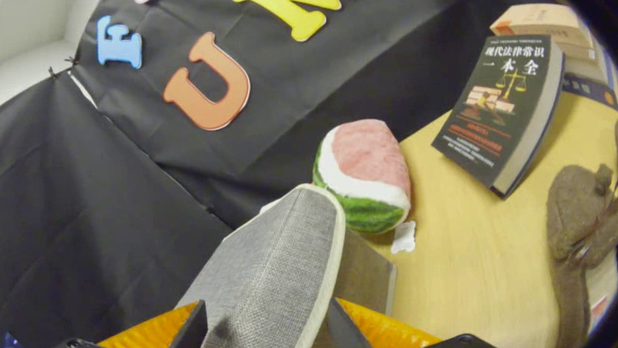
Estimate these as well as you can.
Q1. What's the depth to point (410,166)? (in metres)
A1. 0.493

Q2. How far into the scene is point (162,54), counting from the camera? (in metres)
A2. 0.682

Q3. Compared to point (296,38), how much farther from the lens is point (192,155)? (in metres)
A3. 0.248

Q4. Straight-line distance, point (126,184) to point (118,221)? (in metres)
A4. 0.168

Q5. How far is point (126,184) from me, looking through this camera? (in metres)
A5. 0.776

